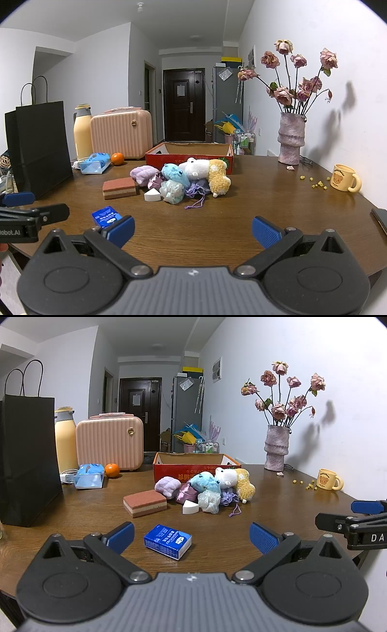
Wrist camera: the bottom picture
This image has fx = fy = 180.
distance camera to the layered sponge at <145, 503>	42.7 centimetres
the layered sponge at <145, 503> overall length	11.0 centimetres
